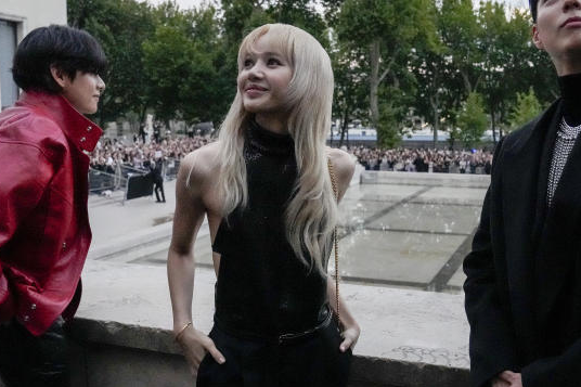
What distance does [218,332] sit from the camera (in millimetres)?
2081

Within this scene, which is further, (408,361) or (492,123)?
(492,123)

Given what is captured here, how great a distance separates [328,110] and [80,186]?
0.86 meters

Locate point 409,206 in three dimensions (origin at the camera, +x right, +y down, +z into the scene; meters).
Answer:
(3.14, 0.35, 19.10)

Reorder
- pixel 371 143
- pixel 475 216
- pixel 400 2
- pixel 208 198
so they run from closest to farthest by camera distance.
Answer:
pixel 208 198 → pixel 475 216 → pixel 400 2 → pixel 371 143

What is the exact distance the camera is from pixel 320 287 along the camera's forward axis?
6.84 feet

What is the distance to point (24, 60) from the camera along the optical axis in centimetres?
239

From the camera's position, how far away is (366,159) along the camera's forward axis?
37.6 m

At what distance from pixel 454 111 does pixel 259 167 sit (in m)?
53.4

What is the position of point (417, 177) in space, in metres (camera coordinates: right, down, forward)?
(4.44, -0.56, 25.25)

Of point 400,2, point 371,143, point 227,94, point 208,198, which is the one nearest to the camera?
point 208,198

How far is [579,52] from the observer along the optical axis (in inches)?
68.8

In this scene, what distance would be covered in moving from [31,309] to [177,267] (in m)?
0.47

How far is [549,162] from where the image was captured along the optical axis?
1763 mm

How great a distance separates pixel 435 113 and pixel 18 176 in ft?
175

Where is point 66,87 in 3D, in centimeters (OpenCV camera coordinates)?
(-74, -35, 241)

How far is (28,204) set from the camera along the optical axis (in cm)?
213

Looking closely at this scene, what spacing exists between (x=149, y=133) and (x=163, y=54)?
28542 mm

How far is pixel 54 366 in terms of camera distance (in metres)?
2.32

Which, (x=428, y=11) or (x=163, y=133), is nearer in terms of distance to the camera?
(x=428, y=11)

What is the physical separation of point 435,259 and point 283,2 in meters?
34.4

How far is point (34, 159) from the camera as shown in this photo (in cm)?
214
